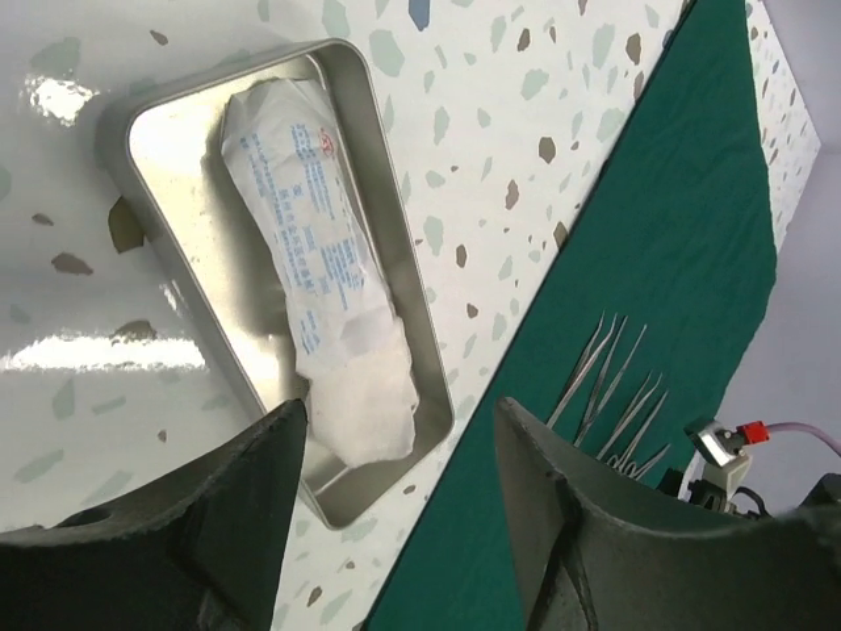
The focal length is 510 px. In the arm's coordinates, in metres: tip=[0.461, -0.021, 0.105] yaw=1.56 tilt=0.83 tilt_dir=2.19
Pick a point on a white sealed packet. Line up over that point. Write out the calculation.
White sealed packet: pixel (322, 284)
Where the gripper would land: (288, 333)
Offset right in the image ≈ 0.016 m
Offset up in the image ≈ 0.015 m
Image right, in the arm's axes = (cos(yaw), sin(yaw)) = (cos(1.56), sin(1.56)) = (0.011, 1.000)
Image up, in the arm's axes = (-sin(yaw), cos(yaw)) = (-1.000, 0.011)
Move = offset right × image right + offset up × image up = 0.016 × (0.011, 1.000) + 0.015 × (-1.000, 0.011) = (-0.015, 0.016) m
Target = tip + move = (0.461, -0.021) + (-0.015, 0.016) = (0.446, -0.005) m
Distance to move = √((-0.015)² + 0.016²) = 0.022 m
Lined up already (within 0.02 m)? 0.022 ≥ 0.02, so no
